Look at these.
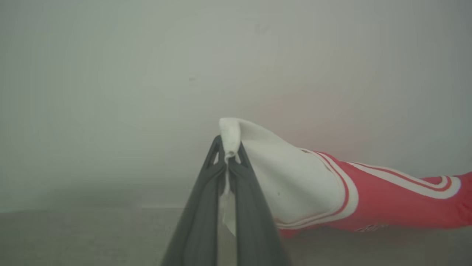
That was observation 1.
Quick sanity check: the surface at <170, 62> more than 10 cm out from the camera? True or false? True
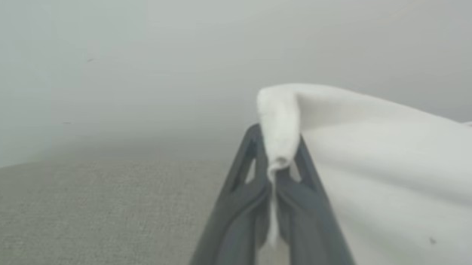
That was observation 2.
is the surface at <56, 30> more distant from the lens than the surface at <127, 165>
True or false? True
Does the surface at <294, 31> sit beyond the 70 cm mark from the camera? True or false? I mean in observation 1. False
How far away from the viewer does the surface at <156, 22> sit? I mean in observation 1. 27.3 cm
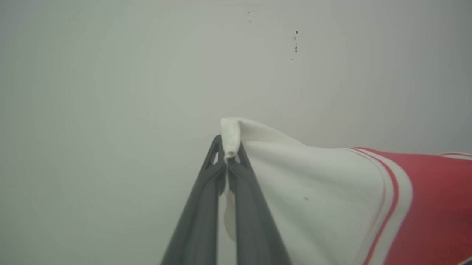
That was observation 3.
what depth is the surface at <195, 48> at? 47.5 cm
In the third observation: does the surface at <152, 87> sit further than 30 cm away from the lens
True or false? True
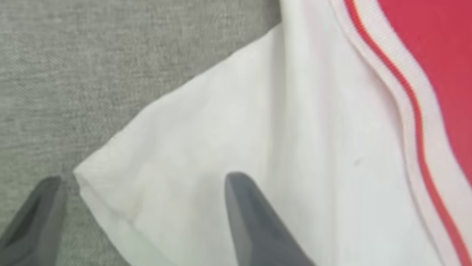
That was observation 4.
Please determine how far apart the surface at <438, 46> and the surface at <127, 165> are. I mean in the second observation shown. 42.2 cm
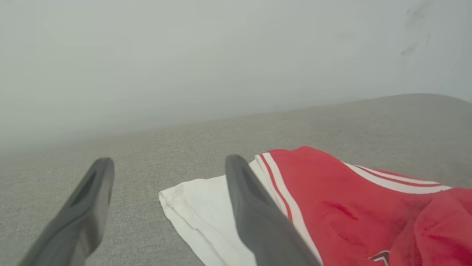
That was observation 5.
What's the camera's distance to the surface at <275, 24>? 57.9 cm
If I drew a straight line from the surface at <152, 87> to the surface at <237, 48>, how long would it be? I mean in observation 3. 24.9 cm
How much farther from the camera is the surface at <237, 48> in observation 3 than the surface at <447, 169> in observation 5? 9.0 cm
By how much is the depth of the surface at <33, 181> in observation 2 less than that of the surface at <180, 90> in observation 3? 6.6 cm
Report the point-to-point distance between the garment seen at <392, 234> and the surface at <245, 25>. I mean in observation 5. 42.8 cm
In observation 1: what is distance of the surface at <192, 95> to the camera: 33.0 cm
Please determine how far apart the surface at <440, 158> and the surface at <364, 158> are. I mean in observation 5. 10.4 cm
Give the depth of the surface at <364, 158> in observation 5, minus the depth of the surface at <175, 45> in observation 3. -9.0 cm
